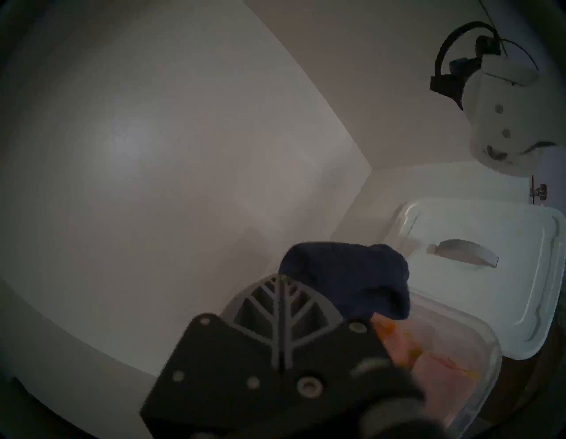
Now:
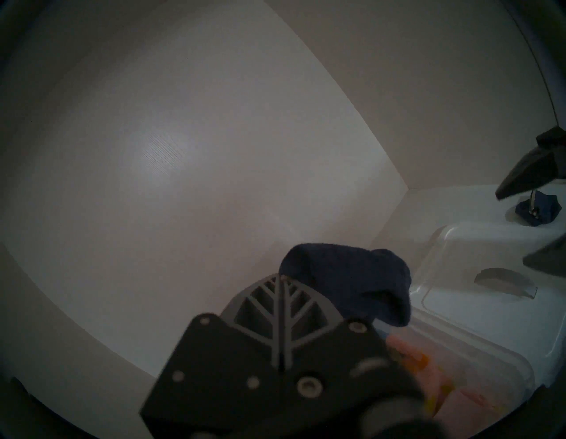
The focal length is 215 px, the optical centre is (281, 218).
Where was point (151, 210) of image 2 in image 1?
[120, 207]
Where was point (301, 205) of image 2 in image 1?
[270, 191]
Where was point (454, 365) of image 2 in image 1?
[422, 331]
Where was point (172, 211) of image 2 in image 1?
[141, 207]
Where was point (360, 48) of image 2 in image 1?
[320, 34]
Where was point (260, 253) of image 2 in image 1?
[233, 241]
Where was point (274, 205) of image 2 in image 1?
[244, 193]
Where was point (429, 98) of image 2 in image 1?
[388, 81]
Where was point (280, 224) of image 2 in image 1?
[251, 211]
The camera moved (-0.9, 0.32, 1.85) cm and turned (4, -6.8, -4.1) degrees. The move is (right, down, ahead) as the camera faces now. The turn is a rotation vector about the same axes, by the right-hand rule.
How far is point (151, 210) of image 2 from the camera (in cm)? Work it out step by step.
Same point in image 1: (120, 207)
Lens distortion: too large to triangulate
Depth ≈ 46.9 cm
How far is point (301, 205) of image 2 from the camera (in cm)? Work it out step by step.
Same point in image 1: (270, 191)
Lens distortion: small
Corrected for the turn = (270, 191) rotated by (-4, 6.8, 4.1) degrees = (297, 206)
Parallax in x = 297 − 301 = -4 px, too small to triangulate
Depth ≈ 61.1 cm
